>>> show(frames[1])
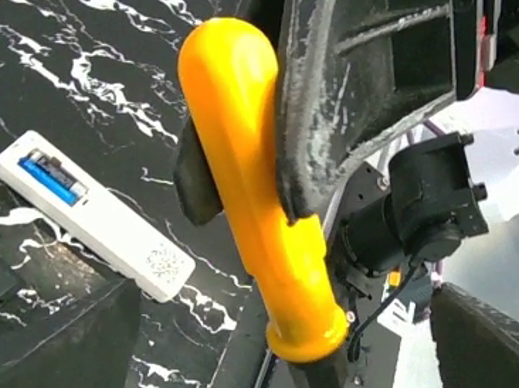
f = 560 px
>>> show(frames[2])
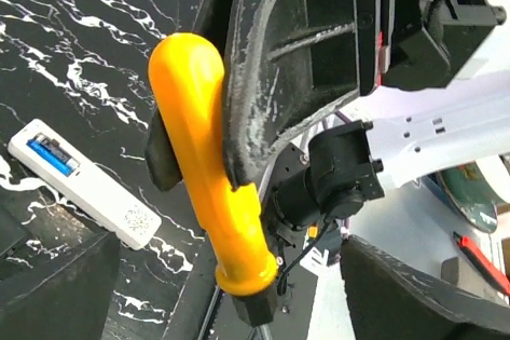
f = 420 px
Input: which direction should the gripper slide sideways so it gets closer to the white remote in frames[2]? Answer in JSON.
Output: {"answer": "left"}
